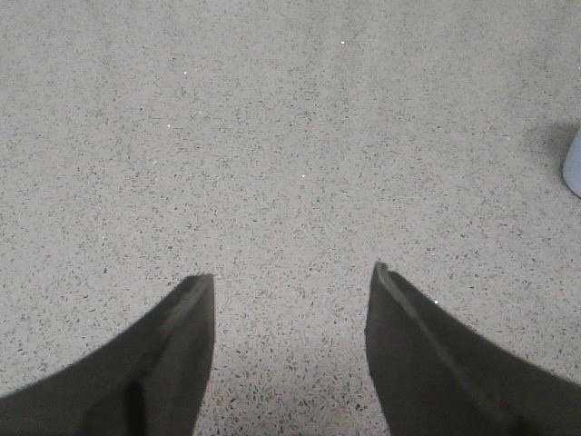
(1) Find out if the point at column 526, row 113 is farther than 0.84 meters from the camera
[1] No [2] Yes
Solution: [1] No
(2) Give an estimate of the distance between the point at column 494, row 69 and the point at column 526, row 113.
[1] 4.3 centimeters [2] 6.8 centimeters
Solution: [2] 6.8 centimeters
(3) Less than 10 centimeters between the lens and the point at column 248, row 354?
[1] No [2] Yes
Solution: [1] No
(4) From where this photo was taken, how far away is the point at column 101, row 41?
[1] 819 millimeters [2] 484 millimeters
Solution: [2] 484 millimeters
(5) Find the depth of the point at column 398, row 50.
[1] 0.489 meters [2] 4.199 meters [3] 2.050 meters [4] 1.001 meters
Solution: [1] 0.489 meters
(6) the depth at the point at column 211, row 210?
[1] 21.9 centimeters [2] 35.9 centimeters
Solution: [2] 35.9 centimeters
